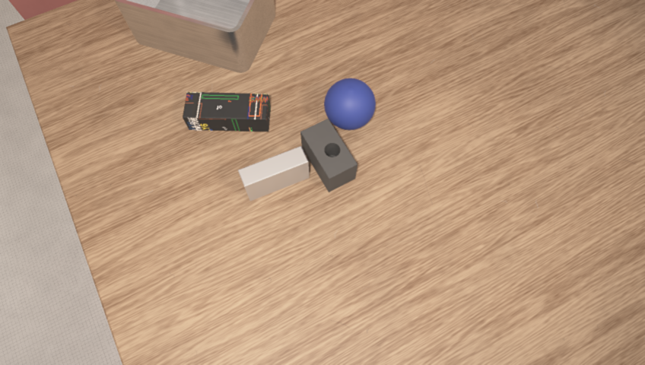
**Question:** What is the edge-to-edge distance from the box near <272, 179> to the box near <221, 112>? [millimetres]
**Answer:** 51

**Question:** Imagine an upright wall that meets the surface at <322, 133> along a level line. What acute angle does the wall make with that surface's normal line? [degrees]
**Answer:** 0

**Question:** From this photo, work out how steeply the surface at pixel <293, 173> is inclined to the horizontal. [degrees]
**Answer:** 90

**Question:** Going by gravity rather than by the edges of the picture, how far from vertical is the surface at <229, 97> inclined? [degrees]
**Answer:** 90

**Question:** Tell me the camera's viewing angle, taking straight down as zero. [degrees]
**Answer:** 23

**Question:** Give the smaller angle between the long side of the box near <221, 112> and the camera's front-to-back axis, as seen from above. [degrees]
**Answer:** 88

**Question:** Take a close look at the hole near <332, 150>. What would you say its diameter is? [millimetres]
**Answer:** 17

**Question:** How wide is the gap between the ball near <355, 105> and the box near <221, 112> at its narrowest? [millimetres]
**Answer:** 62

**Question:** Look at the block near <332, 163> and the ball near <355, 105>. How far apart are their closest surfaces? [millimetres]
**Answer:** 5

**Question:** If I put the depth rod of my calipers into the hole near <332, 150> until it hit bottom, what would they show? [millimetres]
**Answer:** 29

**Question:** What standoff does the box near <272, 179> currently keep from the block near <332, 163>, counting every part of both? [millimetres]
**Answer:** 8

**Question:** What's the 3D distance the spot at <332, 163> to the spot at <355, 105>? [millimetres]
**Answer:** 67

